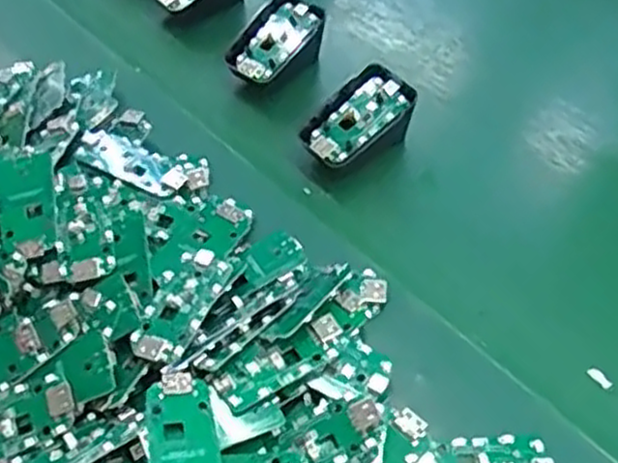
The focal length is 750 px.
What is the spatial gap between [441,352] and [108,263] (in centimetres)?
17.6

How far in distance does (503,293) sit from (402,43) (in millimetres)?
217

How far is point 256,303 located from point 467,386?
11.1cm

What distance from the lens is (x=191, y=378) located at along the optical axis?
1.139 ft

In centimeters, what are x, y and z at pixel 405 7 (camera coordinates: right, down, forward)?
(7.3, -16.9, 56.9)

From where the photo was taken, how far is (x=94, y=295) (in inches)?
14.78

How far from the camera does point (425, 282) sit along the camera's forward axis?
414 mm

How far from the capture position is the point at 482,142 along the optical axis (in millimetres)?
517

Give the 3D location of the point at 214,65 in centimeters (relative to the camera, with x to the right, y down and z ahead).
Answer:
(-6.9, -12.1, 54.3)

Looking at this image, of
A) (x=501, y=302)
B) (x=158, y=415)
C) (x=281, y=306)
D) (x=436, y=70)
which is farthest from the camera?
(x=436, y=70)

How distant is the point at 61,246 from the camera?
0.390 m

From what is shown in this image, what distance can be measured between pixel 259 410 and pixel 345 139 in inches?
7.01

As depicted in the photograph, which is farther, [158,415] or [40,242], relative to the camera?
[40,242]

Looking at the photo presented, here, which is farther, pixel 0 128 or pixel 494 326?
pixel 0 128

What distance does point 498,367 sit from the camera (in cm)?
38.0

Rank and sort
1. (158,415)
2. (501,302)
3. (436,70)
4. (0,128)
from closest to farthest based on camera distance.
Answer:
(158,415) < (501,302) < (0,128) < (436,70)

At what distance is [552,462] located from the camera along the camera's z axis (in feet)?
1.113

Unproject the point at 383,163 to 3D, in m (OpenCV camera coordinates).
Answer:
(0.047, -0.043, 0.474)

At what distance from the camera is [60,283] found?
384 millimetres

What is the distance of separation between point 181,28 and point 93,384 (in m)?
0.301

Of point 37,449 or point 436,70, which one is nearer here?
point 37,449

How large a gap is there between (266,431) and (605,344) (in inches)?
7.45

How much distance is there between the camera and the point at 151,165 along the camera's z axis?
433 millimetres
